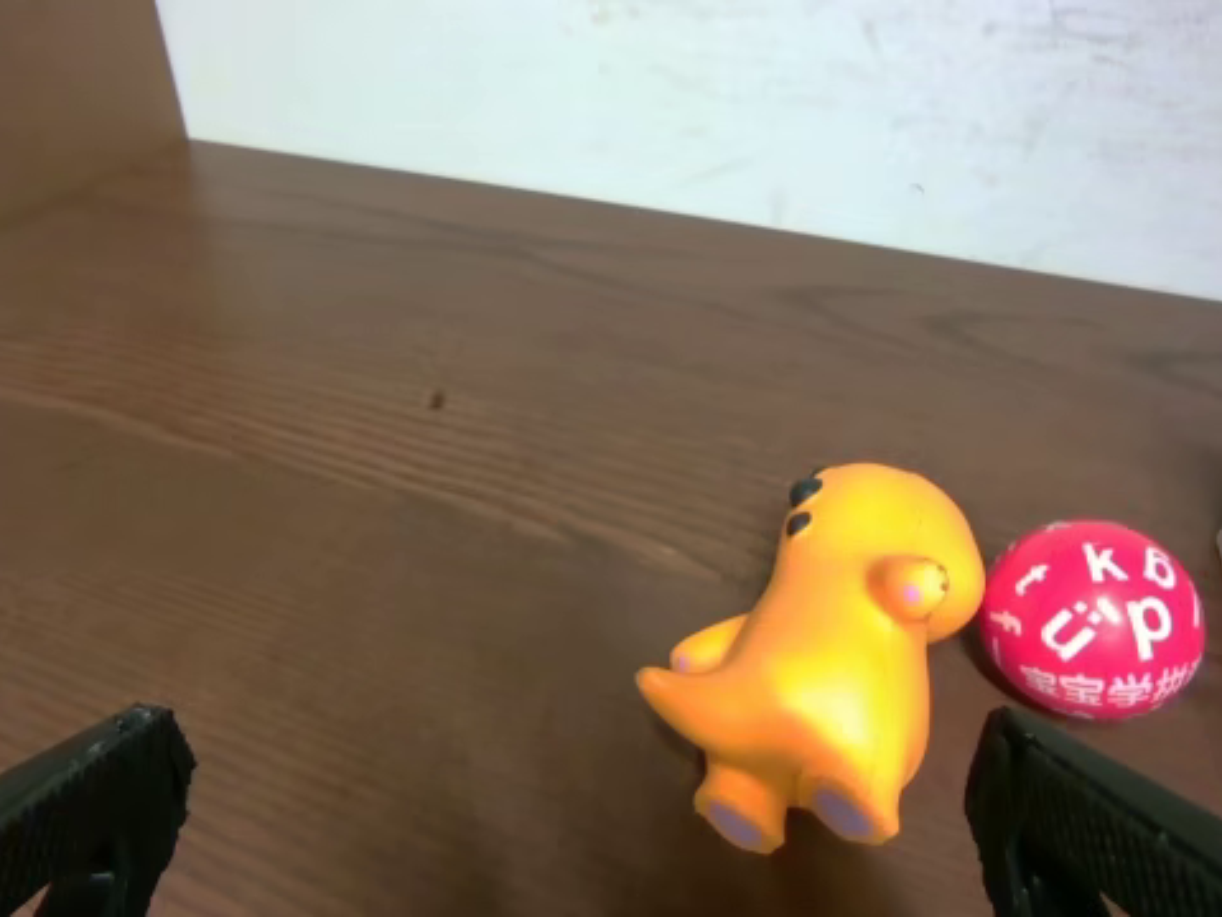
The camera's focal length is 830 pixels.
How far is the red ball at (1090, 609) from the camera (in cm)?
25.7
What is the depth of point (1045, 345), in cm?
47.6
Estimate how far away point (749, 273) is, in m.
0.533
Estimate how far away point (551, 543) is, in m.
0.335
